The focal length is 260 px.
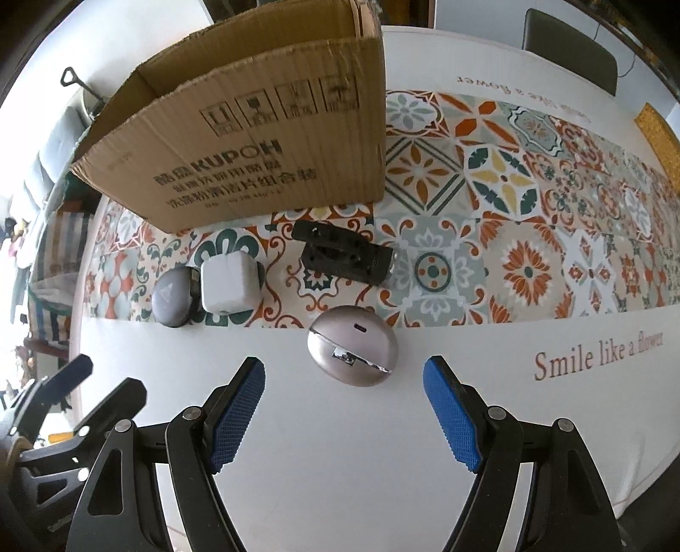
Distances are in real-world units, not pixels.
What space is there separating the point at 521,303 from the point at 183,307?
28.6cm

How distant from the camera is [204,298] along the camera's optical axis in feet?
0.606

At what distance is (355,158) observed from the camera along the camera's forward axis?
15.5 cm

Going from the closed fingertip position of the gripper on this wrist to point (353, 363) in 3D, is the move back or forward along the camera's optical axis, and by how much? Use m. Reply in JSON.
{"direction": "forward", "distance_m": 0.031}

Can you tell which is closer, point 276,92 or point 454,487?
point 276,92

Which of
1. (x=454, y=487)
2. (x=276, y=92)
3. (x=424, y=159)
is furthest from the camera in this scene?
(x=424, y=159)

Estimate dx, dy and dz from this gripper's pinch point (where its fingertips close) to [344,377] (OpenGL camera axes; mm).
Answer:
(-1, -18, -32)

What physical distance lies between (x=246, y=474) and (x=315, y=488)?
0.062 metres

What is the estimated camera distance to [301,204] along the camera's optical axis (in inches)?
8.38

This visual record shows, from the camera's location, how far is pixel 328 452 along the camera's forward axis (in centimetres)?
17.6

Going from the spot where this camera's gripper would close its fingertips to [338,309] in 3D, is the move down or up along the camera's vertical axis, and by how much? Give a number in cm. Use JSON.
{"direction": "up", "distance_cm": 2.5}

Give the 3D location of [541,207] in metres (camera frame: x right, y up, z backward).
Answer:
(0.199, 0.086, -0.199)

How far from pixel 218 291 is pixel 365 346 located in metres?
0.117

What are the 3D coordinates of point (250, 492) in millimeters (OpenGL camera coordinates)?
(-83, -178, -172)

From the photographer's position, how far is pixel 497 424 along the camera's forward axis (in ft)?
0.208

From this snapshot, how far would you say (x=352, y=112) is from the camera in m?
0.115

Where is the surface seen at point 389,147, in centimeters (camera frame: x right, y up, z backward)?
(4.5, 14.6, -23.2)

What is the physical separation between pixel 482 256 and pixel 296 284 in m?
0.156

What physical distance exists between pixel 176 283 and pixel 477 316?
0.832 feet

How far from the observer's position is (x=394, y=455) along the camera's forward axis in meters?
0.170

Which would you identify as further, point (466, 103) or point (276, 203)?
point (466, 103)

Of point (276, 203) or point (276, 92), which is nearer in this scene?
point (276, 92)

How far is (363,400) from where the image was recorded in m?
0.183

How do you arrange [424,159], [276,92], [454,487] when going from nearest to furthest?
1. [276,92]
2. [454,487]
3. [424,159]

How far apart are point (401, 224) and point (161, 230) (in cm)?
26.6

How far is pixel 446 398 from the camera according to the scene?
87 millimetres

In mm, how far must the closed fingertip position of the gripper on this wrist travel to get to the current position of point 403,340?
74
